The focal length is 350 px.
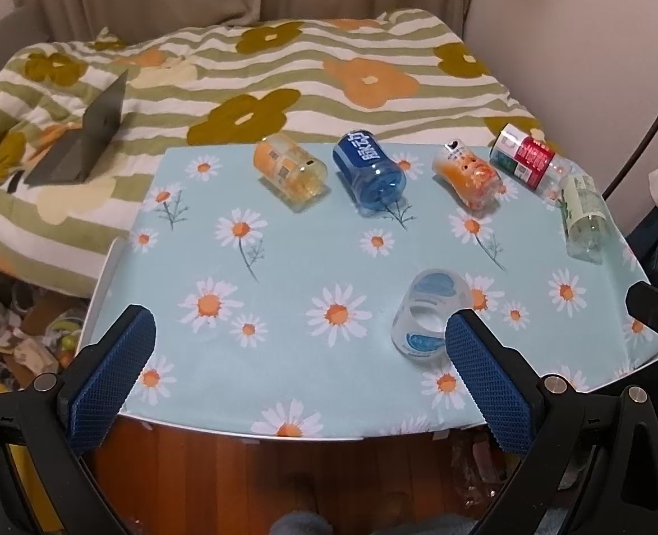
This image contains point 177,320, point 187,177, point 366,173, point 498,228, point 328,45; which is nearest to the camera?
point 177,320

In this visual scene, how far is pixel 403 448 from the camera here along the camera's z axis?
36.75 inches

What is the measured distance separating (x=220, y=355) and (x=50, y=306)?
0.903 metres

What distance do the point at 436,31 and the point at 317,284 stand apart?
4.115 ft

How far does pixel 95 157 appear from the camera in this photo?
724mm

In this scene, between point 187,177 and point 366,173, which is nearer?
point 366,173

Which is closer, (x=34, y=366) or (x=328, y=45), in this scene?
(x=34, y=366)

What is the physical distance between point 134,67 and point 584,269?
1337 mm

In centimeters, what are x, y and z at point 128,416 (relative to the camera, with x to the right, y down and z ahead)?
(-18.8, 15.4, 27.4)

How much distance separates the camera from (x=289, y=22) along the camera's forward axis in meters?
1.125

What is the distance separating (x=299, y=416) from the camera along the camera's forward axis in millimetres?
294

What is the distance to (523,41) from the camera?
0.900 m

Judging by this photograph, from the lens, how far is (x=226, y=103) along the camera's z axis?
86.5 centimetres

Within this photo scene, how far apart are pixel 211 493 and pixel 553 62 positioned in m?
1.677

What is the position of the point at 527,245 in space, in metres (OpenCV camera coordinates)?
(0.260, -0.020, 0.401)

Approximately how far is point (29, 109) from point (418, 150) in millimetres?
1188

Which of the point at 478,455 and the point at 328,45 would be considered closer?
the point at 478,455

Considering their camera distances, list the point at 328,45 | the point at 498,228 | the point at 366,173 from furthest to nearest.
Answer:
1. the point at 328,45
2. the point at 498,228
3. the point at 366,173

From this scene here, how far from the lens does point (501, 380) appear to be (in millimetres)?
82

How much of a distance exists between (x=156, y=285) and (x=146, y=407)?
0.462ft

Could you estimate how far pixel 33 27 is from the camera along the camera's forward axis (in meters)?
0.867

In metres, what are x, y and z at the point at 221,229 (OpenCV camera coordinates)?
(-0.130, -0.044, 0.402)

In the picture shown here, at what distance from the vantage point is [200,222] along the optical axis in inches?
16.07
